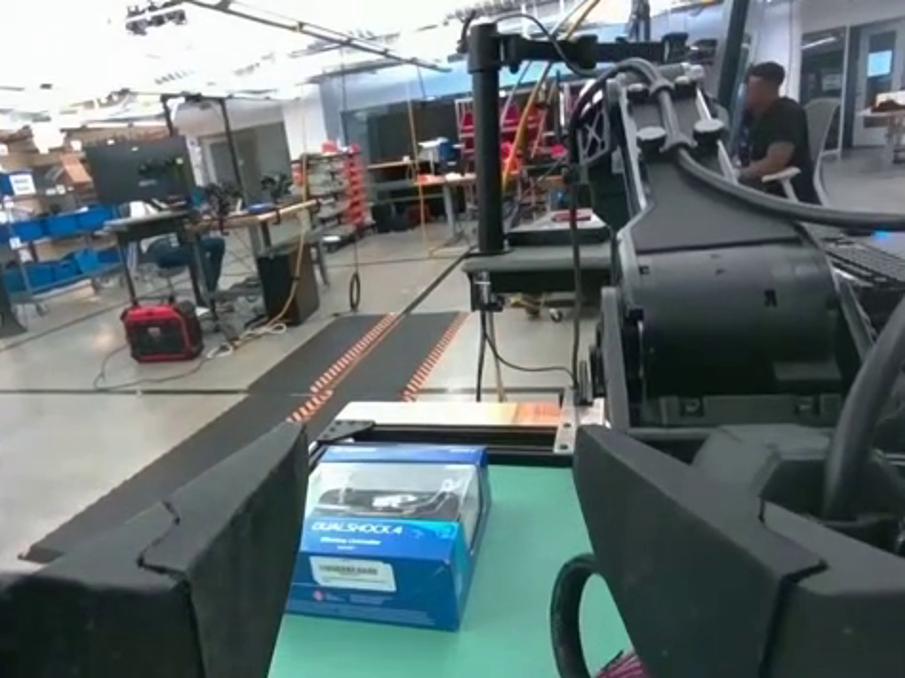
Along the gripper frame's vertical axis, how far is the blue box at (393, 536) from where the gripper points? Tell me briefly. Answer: Nudge it 27.0 cm down.
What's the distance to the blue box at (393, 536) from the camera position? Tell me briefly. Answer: I'd estimate 50.9 cm.
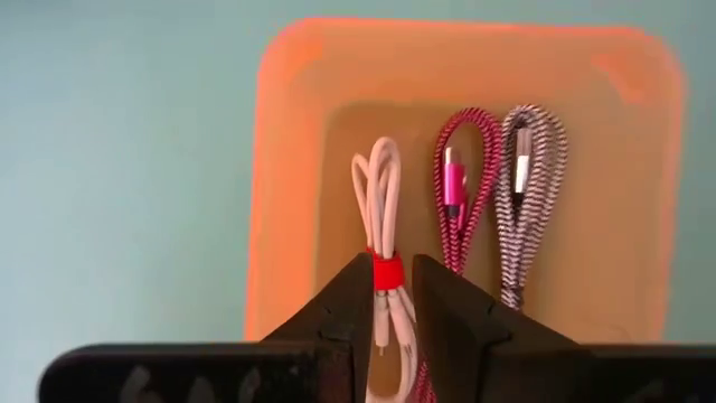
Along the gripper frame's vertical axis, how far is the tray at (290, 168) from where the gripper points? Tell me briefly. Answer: Nudge it 0.9 cm up.
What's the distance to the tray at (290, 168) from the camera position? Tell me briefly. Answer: I'd estimate 18.5 cm.
